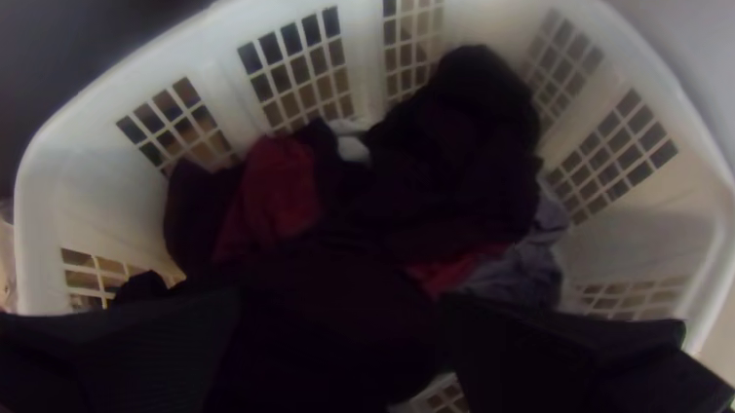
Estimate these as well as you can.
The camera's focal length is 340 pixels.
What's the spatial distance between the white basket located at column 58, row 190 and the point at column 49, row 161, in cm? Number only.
2.7
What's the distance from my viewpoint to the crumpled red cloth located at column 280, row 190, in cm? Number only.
31.2
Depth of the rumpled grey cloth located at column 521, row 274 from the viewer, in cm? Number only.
33.1
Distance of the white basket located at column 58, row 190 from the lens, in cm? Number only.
19.6
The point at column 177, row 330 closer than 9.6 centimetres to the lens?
yes
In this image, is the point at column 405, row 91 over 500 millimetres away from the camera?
no
